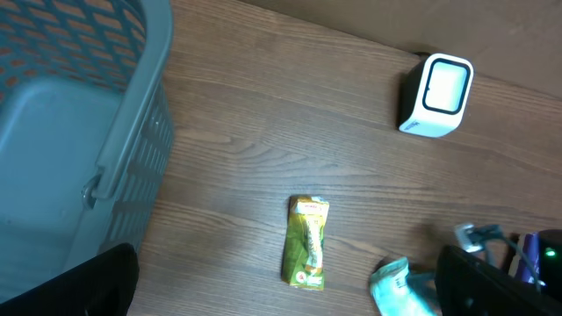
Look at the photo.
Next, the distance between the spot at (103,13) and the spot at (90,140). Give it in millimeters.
Around 242 mm, point to point.

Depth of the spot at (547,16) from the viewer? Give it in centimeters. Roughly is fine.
Its depth is about 42 cm.

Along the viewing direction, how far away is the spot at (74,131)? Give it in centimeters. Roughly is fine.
It's 42 cm away.

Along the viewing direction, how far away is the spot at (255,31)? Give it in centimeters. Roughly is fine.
It's about 51 cm away.

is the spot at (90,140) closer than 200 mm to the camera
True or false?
False.

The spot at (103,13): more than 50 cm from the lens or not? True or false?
False.

